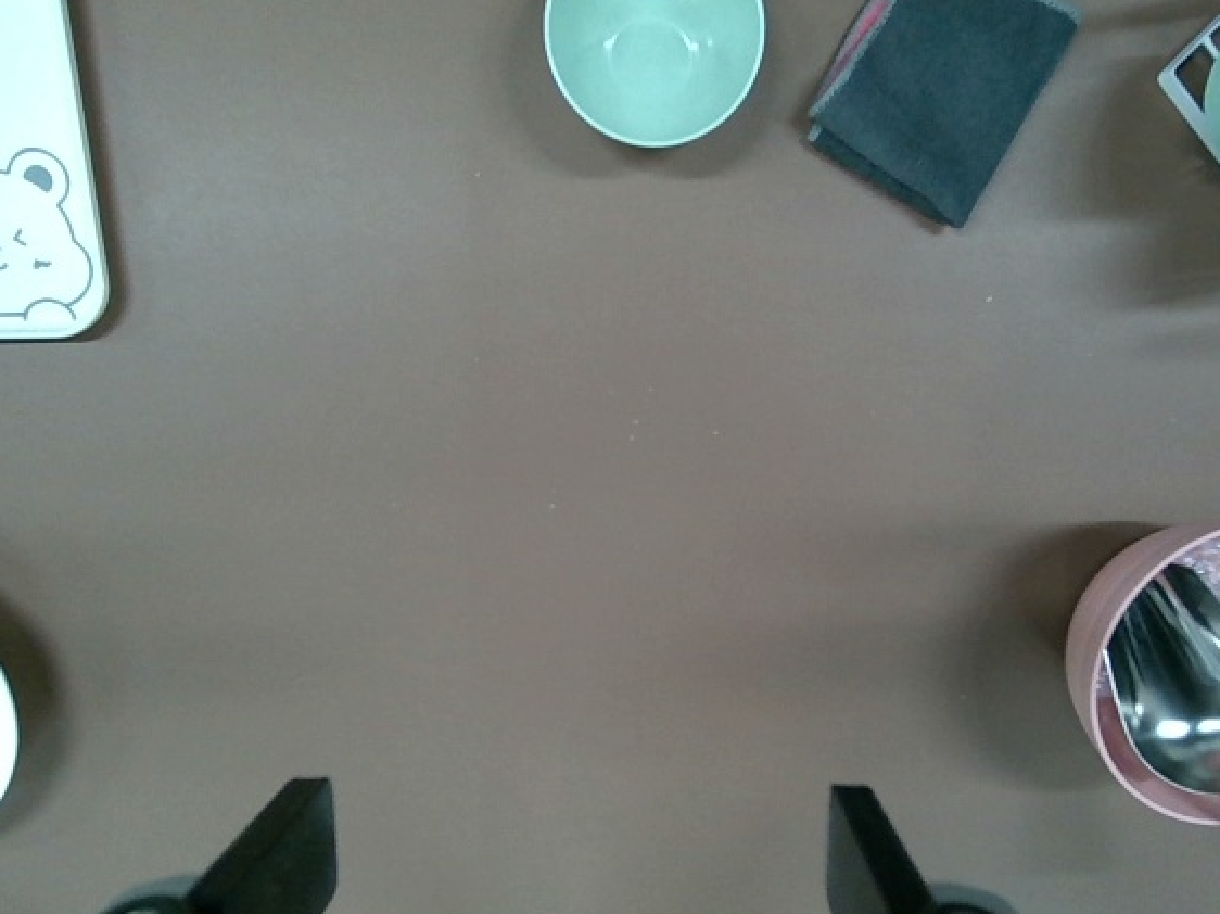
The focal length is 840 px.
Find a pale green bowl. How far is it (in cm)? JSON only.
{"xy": [654, 55], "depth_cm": 49.4}
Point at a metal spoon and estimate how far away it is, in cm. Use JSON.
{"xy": [1205, 706], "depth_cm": 52.1}
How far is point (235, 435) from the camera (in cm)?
54.1
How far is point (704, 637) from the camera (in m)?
0.58
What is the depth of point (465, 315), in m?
0.53
